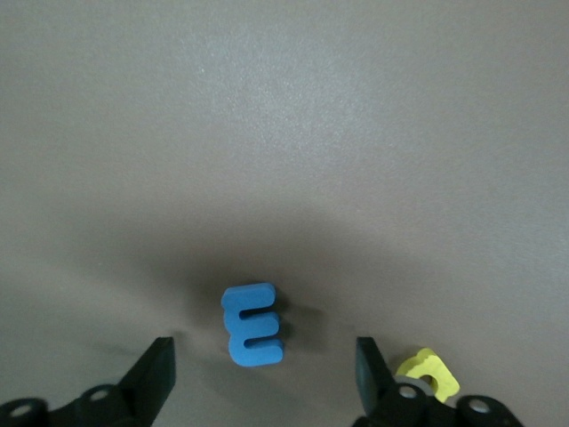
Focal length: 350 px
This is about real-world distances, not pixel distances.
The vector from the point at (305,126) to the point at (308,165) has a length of 1.7 cm.
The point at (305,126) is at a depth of 15.0 cm.
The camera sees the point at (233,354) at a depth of 15.6 cm.
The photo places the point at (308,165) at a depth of 15.2 cm.
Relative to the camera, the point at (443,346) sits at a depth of 16.6 cm.
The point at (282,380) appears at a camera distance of 16.5 cm.
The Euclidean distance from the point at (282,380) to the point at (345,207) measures 8.8 cm.
